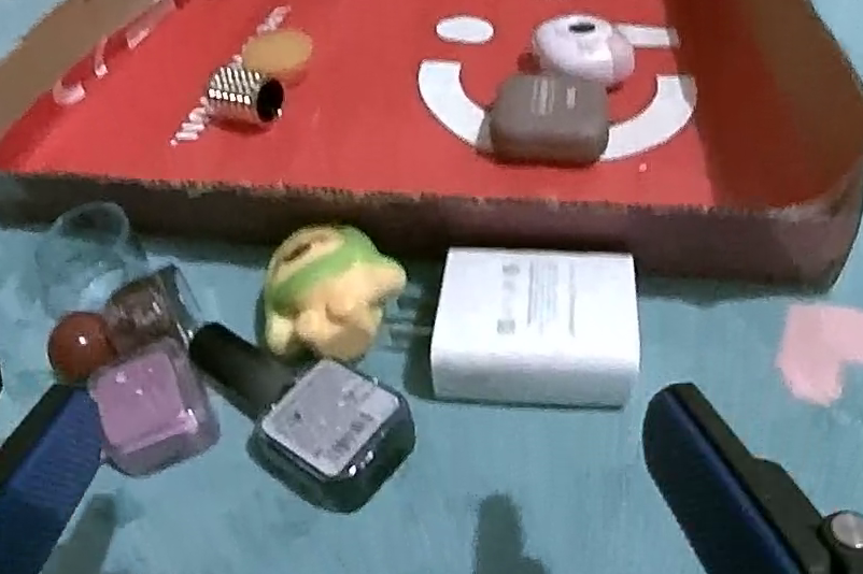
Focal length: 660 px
> To start with the leftmost of the two items in the image, which should the arm pick up, the purple nail-polish bottle at pixel 155,409 or the white charger?
The purple nail-polish bottle.
> If this photo were rotated a quarter turn counterclockwise, would the white charger end up below or above the purple nail-polish bottle at pixel 155,409?
Above.
